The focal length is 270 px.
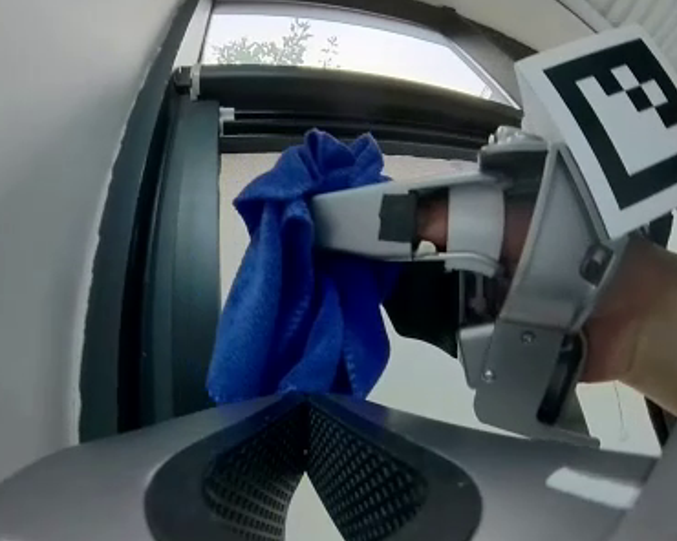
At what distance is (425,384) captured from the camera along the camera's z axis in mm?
284

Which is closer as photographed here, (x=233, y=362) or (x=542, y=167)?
(x=542, y=167)

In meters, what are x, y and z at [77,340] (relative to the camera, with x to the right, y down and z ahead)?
(-0.164, 0.047, 0.129)

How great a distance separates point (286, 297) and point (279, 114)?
0.260 metres

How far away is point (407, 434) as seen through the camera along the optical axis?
0.072 meters

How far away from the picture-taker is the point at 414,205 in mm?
108

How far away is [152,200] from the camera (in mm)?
208

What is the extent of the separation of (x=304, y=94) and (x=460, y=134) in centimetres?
23.3

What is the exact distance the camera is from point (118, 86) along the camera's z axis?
187mm

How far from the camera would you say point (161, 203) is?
0.679 feet

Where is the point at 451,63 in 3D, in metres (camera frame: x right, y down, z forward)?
(0.454, -0.789, 0.894)

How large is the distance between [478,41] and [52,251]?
124.9 centimetres

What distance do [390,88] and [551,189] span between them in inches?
12.86

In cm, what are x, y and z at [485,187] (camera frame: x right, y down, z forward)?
(5.5, -3.0, 9.7)

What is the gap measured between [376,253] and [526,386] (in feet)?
0.269

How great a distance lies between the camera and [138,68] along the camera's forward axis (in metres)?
0.230

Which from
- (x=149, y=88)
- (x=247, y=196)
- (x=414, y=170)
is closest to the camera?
(x=247, y=196)

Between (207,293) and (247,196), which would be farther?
(207,293)

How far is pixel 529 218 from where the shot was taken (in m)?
0.091

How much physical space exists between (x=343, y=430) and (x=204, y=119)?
11.87 inches

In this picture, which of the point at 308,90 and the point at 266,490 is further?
the point at 308,90

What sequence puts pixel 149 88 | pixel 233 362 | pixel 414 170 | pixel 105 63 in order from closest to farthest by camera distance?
pixel 233 362 < pixel 105 63 < pixel 149 88 < pixel 414 170

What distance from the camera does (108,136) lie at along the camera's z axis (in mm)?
181
